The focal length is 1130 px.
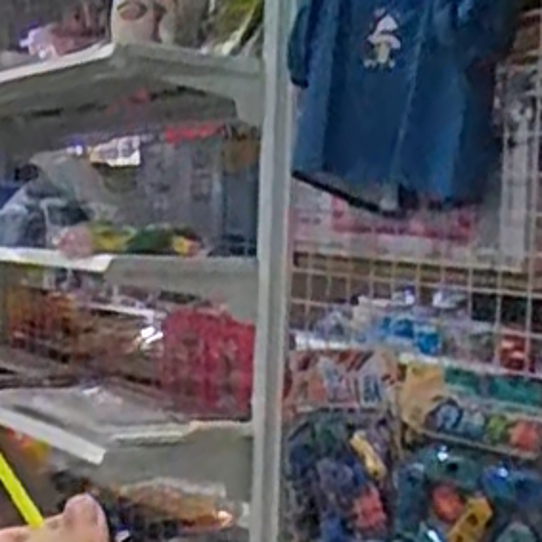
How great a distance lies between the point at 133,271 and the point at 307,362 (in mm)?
306

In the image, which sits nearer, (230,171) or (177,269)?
(177,269)

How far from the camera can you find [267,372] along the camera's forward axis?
1.892 metres

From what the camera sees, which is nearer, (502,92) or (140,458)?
(502,92)

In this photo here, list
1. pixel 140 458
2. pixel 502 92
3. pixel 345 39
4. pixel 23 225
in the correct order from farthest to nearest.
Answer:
1. pixel 23 225
2. pixel 140 458
3. pixel 345 39
4. pixel 502 92

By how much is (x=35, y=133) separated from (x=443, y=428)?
1.470 meters

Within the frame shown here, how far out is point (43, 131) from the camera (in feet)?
8.668

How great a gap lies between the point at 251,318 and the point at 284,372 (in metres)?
0.190

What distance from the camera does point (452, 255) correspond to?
152.0 centimetres

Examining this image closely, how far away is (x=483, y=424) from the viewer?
1.444 meters

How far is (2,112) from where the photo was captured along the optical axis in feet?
8.282

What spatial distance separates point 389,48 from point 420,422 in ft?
1.646

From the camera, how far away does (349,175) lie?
1623mm

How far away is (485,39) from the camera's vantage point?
1.404m

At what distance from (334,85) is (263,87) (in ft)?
0.745

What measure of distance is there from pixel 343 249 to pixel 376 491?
1.159 ft

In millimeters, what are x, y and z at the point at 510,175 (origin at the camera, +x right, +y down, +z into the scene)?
(297, -120, 1440)

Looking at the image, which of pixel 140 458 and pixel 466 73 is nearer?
pixel 466 73

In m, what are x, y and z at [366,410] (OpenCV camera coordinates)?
(0.134, 0.197, 1.624)

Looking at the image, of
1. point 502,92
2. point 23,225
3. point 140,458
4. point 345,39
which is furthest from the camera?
point 23,225

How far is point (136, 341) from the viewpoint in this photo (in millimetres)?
2497

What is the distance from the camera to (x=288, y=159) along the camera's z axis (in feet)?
5.621

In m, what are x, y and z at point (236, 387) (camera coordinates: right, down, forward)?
(-0.065, 0.216, 2.106)
